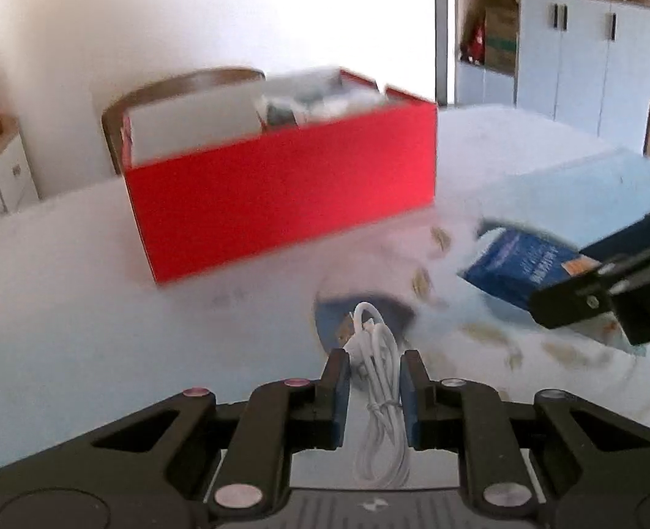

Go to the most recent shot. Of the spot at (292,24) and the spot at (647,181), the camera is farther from the spot at (292,24).
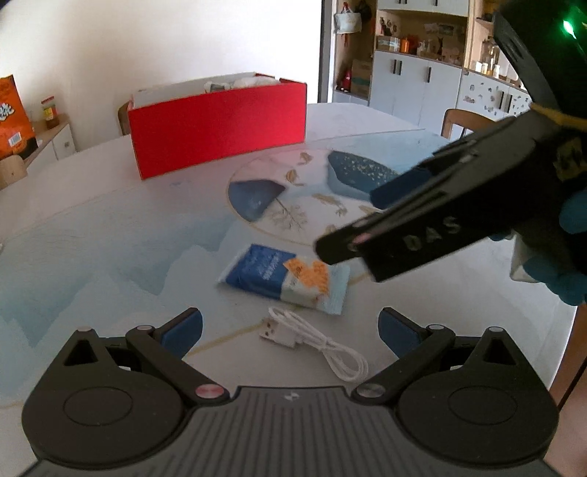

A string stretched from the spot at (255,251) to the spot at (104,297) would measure 6 inches.
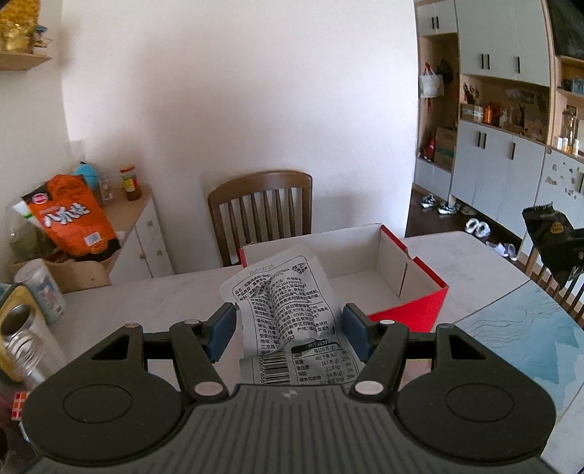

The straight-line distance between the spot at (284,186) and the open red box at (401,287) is 30 inches.
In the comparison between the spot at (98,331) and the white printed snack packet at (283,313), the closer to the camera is the white printed snack packet at (283,313).
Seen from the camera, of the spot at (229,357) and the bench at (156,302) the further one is the bench at (156,302).
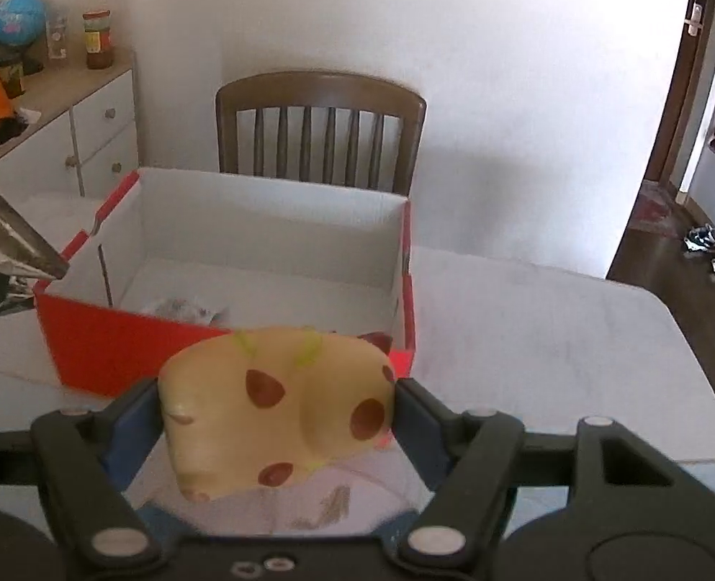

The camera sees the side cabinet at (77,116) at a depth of 35 inches.
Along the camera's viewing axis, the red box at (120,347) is 14 inches out.
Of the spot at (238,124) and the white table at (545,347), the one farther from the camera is the spot at (238,124).
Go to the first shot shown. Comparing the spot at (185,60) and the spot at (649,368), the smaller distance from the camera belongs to the spot at (649,368).
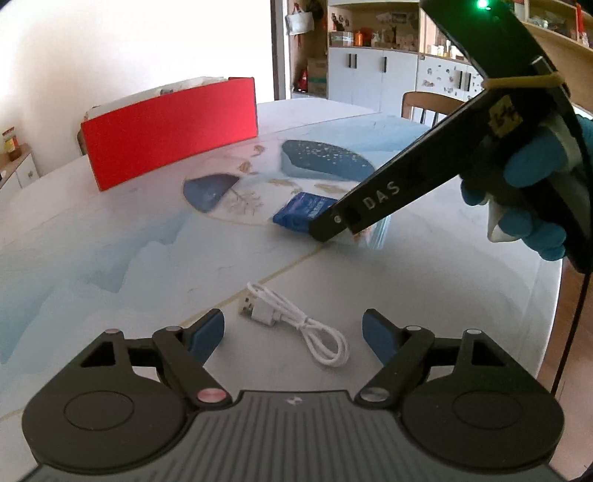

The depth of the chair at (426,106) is 36 inches.
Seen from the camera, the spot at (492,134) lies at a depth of 4 inches.
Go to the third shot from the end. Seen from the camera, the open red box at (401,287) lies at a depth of 19 inches.
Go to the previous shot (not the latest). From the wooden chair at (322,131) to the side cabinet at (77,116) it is 21 inches.
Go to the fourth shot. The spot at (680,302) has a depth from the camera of 78 inches.
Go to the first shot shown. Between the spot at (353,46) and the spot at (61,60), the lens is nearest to the spot at (61,60).
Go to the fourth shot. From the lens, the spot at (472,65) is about 43 inches away.
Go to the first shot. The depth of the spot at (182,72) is 44 inches.
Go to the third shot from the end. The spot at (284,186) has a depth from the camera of 44 inches.
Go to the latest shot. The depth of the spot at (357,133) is 18 inches.
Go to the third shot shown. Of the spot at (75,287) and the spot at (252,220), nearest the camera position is the spot at (75,287).
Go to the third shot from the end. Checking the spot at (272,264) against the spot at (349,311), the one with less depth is the spot at (349,311).
